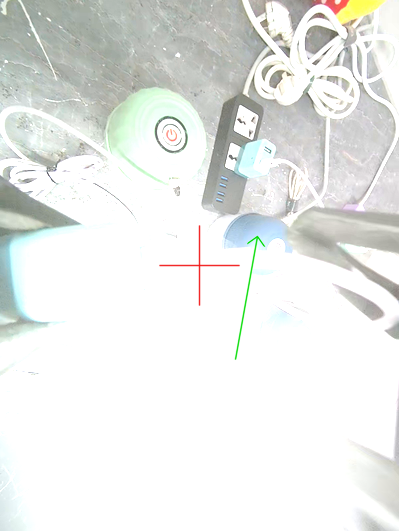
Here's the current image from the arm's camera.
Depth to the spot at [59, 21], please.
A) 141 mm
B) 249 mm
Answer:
B
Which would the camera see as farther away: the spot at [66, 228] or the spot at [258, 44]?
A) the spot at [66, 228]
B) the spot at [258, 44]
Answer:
B
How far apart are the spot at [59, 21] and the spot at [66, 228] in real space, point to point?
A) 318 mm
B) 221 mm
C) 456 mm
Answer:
A
